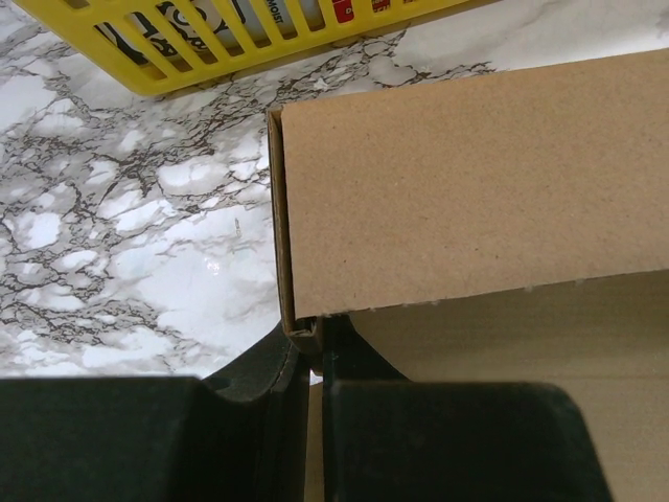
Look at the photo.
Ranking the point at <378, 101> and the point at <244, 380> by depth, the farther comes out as the point at <378, 101>.
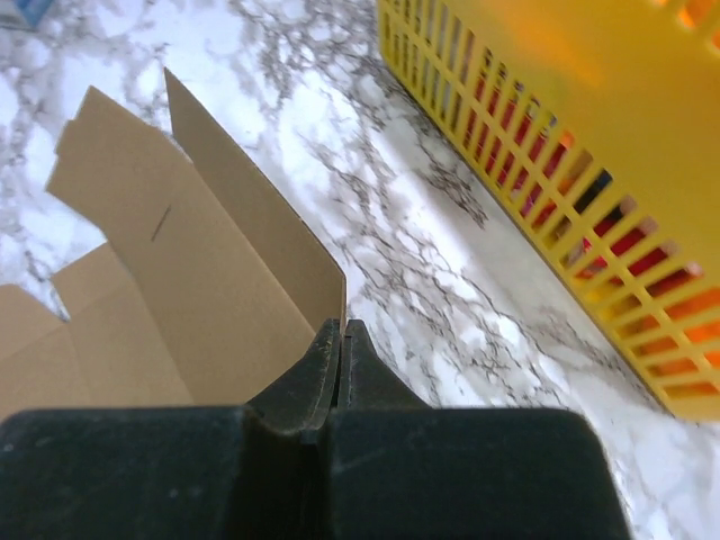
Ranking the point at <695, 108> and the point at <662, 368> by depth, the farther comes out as the point at <662, 368>.
